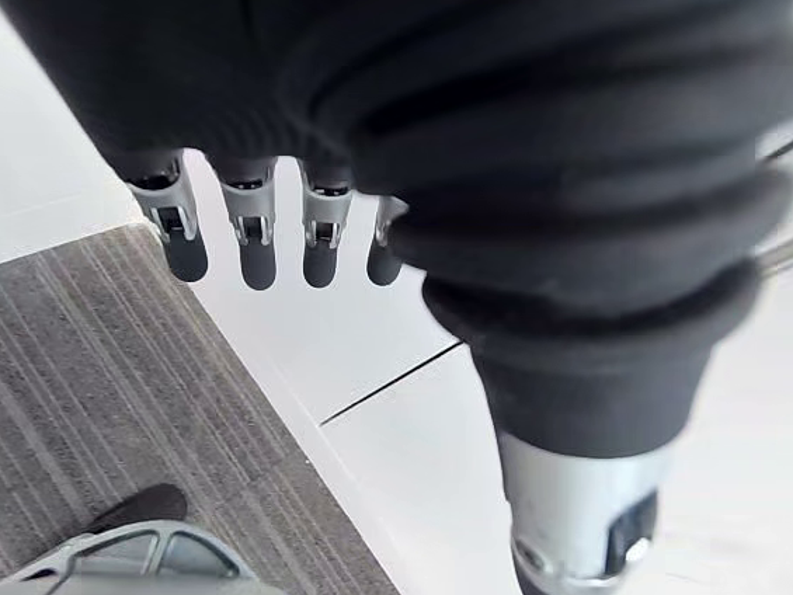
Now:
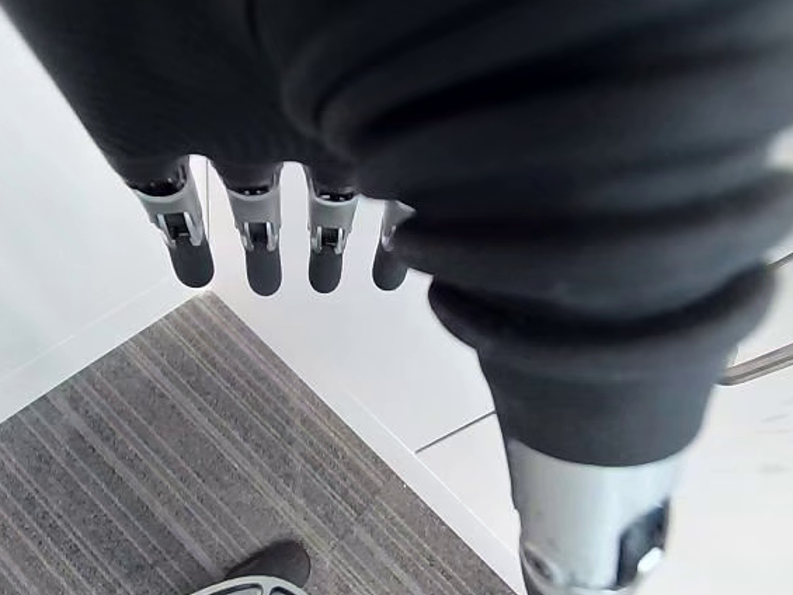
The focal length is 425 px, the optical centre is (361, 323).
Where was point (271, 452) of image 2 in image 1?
[172, 401]
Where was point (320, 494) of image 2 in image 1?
[216, 453]
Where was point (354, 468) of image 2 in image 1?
[258, 434]
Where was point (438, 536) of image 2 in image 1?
[330, 517]
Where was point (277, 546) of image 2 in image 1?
[156, 494]
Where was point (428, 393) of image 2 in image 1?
[340, 360]
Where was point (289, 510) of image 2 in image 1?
[178, 462]
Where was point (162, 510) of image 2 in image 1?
[34, 434]
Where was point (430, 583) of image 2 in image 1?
[310, 561]
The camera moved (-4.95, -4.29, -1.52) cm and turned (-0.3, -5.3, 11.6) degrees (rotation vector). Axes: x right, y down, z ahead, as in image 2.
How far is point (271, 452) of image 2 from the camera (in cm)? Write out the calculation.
Same point in image 1: (172, 401)
Lens distortion: small
Corrected for the turn = (172, 401) rotated by (0.3, 5.3, -11.6) degrees = (236, 427)
Parallax in x = 236 − 271 = -35 px
Pixels from centre = 236 − 361 = -125 px
Depth = (focal length × move right − pixels from centre × move ahead) / parallax = (425 × (-4.95) − (-125) × (-1.52)) / (-35) = (-2103.75 − 190) / (-35) = -2293.75 / (-35) = 65.5 cm
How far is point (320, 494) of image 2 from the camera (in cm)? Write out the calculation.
Same point in image 1: (216, 453)
Lens distortion: small
Corrected for the turn = (216, 453) rotated by (0.3, 5.3, -11.6) degrees = (286, 469)
Parallax in x = 286 − 320 = -34 px
Pixels from centre = 286 − 361 = -75 px
Depth = (focal length × move right − pixels from centre × move ahead) / parallax = (425 × (-4.95) − (-75) × (-1.52)) / (-34) = (-2103.75 − 114) / (-34) = -2217.75 / (-34) = 65.2 cm
